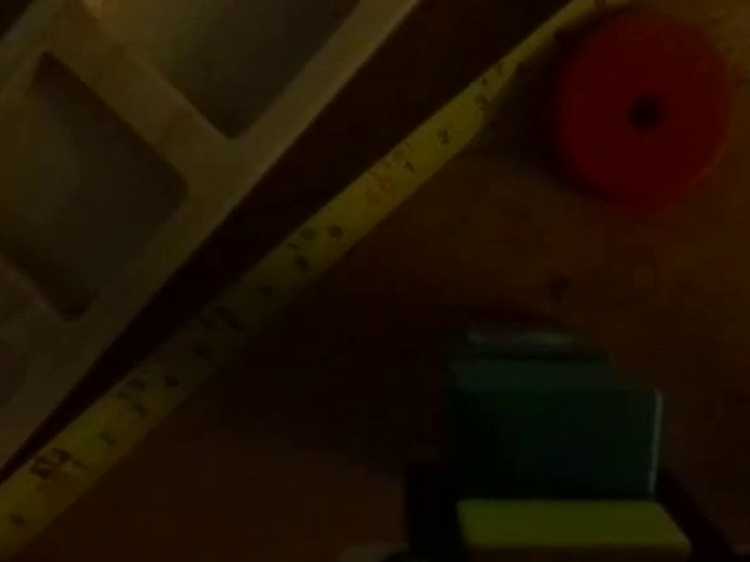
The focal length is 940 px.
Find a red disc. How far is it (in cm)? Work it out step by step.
Location: (643, 96)
Endpoints: (622, 204), (663, 18)
Apparent size = √((663 − 622)² + (204 − 18)²) = 190 px
Physical size ≈ 3.6 cm
Distance = focal length × physical size / apparent size = 940 × 3.6 / 190 = 17.8 cm
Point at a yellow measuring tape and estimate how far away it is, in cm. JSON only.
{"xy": [12, 516], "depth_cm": 21.7}
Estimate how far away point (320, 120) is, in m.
0.198
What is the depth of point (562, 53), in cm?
19.1
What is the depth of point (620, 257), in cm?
20.5
